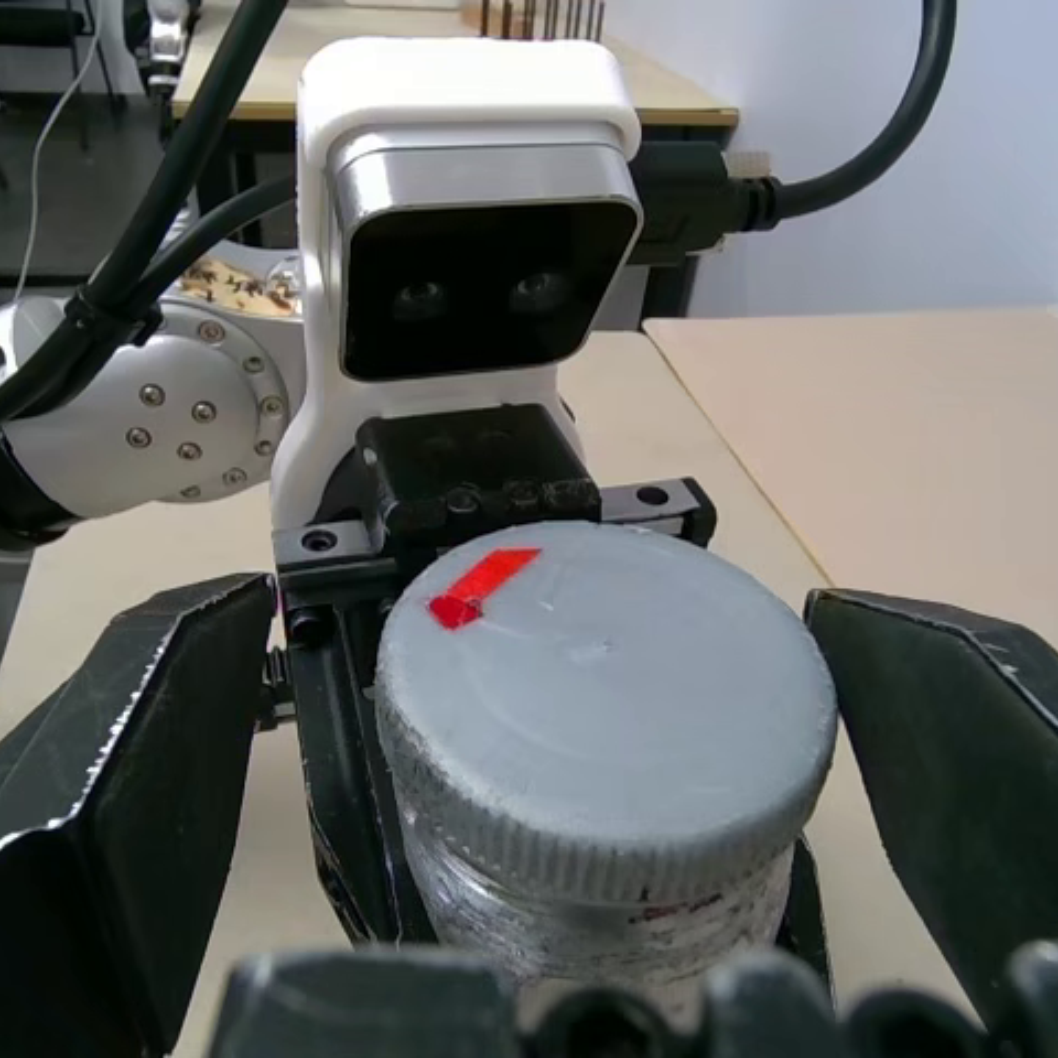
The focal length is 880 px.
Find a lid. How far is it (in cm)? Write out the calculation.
Location: (602, 671)
Opposite edges: (378, 701), (834, 723)
Span in the image = √((834 - 378)² + (723 - 701)²) = 457 px
Physical span ≈ 4.3 cm
Distance = focal length × physical span / span in the image = 880 × 4.3 / 457 = 8.3 cm
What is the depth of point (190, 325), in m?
0.197
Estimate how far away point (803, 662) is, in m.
0.089
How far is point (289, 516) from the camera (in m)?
0.160
